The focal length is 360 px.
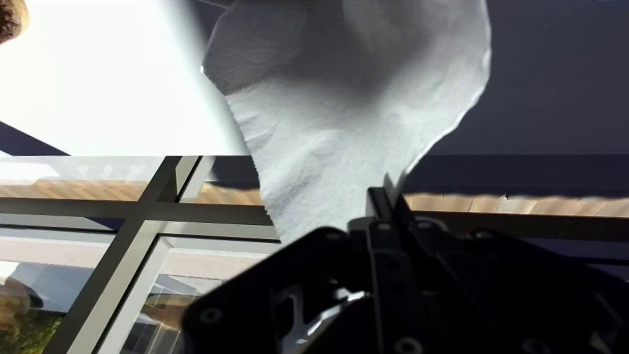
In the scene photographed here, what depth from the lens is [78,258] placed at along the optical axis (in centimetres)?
90.3

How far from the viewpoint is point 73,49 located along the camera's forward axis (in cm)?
48.3

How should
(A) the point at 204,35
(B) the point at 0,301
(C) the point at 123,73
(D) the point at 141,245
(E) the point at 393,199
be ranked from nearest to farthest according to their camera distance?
(E) the point at 393,199 → (A) the point at 204,35 → (C) the point at 123,73 → (D) the point at 141,245 → (B) the point at 0,301

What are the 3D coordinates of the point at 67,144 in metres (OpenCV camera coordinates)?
(-0.458, -0.063, 0.661)

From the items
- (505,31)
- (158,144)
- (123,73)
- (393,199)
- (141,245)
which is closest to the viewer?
(393,199)

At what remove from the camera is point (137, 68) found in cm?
48.8

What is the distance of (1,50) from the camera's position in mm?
503

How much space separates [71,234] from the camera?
810mm

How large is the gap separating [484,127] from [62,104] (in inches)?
24.97

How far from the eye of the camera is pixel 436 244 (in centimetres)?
11.8

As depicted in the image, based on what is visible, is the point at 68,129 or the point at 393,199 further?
the point at 68,129

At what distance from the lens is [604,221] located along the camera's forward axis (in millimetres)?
554

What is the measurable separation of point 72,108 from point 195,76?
24.7cm

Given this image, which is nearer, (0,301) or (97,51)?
(97,51)

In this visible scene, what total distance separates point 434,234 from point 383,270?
0.122 ft

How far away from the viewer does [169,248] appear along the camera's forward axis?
77.1cm

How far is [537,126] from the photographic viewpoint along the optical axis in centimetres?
45.8

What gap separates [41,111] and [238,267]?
47.3 centimetres

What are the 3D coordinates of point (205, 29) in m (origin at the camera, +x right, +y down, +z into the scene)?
(-0.132, -0.175, 0.425)

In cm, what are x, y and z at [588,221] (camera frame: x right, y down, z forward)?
(42.1, 6.7, 55.9)

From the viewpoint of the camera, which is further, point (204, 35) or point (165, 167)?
point (165, 167)

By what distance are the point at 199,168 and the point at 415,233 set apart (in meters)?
0.81

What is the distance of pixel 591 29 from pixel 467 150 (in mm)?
196
